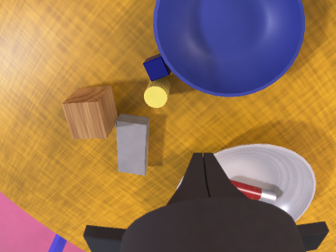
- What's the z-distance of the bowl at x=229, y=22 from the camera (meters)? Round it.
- That's 0.20 meters.
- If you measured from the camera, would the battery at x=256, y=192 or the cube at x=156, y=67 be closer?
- The cube is closer to the camera.
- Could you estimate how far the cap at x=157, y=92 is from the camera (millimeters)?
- Around 218 millimeters.
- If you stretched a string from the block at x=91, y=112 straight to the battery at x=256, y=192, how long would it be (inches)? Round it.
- About 8 inches, straight-line.
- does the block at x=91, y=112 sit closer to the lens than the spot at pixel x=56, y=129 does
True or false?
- true
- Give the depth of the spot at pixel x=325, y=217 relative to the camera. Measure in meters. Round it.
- It's 0.32 meters away.
